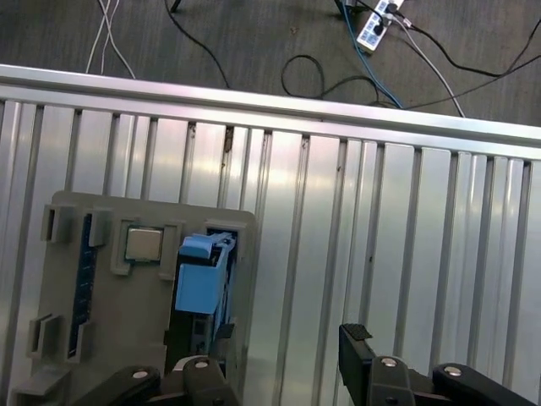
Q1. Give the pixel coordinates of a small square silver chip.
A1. (143, 244)

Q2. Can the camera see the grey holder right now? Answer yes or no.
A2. Yes.

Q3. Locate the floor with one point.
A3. (338, 52)

